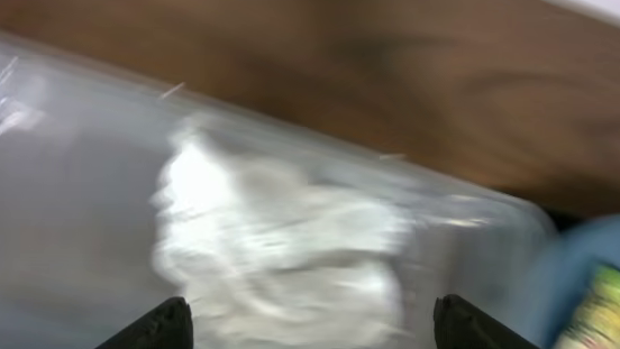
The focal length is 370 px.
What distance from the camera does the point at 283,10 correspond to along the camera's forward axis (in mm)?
273

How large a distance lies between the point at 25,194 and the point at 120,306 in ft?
0.315

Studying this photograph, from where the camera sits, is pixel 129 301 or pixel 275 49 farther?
pixel 275 49

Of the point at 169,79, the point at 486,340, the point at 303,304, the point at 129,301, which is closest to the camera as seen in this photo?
the point at 486,340

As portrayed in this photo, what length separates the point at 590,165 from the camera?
291mm

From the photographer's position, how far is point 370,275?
219mm

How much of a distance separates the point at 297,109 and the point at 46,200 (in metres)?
0.177

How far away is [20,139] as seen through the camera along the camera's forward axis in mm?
238

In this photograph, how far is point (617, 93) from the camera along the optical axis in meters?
0.302

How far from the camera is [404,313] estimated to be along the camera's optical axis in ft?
0.806

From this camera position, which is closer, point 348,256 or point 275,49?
point 348,256

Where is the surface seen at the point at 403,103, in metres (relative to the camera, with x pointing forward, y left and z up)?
(0.277, -0.071, 0.053)

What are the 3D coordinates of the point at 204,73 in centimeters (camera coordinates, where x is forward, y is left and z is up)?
(25.9, 7.4, 7.1)

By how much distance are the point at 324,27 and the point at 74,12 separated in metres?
0.174

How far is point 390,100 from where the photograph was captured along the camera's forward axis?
27.6 centimetres

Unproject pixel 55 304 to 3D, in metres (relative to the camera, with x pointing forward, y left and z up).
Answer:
(0.226, 0.161, -0.082)

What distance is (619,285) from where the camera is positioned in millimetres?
255

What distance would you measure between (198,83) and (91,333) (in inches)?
7.00

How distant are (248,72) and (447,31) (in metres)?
0.159

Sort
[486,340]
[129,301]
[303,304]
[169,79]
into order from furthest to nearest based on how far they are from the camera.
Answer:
[169,79]
[129,301]
[303,304]
[486,340]

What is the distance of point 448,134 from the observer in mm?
278

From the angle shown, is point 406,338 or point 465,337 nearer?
point 465,337

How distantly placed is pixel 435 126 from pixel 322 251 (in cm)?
13.6
